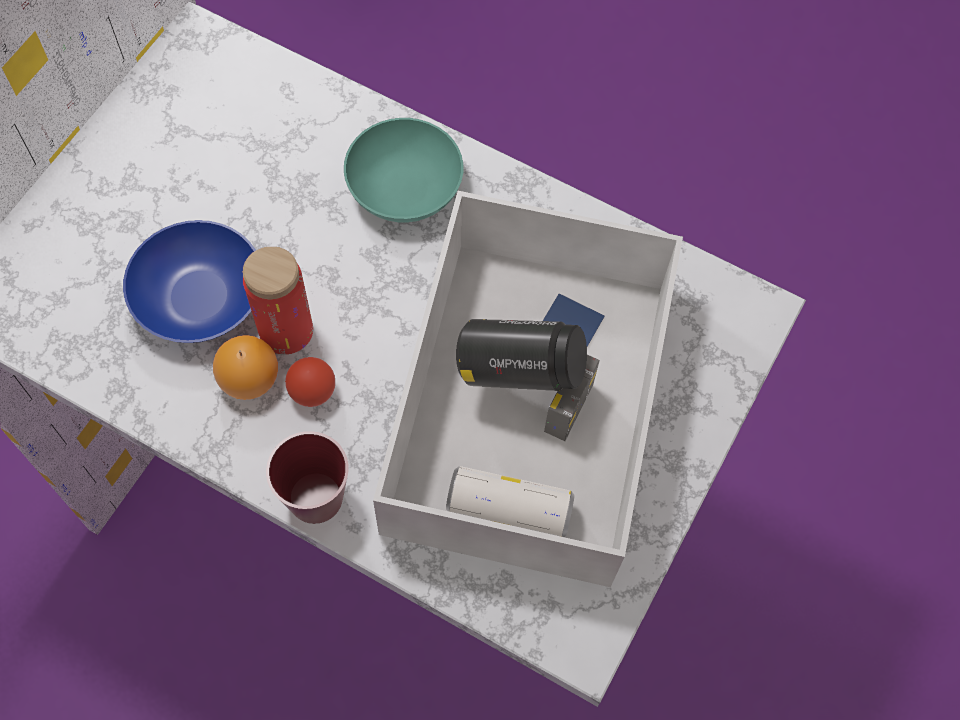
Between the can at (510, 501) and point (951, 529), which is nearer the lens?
It looks like the can at (510, 501) is nearer.
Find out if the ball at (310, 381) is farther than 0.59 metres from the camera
yes
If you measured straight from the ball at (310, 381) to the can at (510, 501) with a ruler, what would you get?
0.26 metres
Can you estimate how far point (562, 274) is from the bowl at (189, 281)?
Best guess: 0.45 metres.
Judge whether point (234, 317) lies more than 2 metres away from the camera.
no
